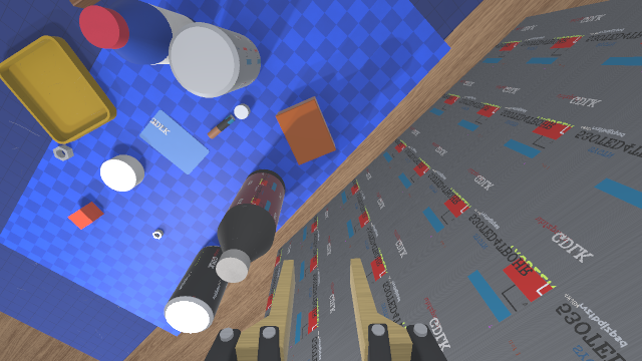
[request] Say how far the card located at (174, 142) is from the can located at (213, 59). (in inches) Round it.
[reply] 8
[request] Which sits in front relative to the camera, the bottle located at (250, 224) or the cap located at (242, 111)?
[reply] bottle
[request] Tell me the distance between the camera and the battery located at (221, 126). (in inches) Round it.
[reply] 16
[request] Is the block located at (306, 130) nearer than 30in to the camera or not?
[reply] yes
